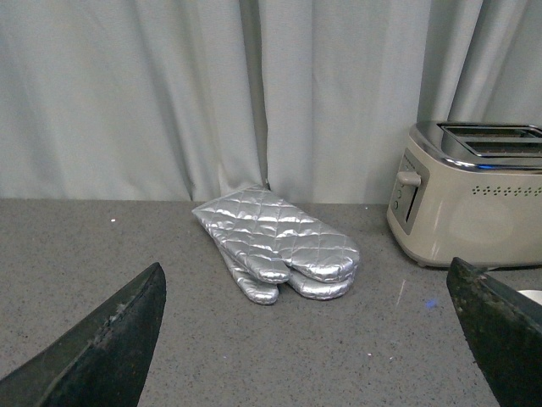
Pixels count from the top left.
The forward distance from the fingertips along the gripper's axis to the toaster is thirty-one centimetres.
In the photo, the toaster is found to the right of the gripper.
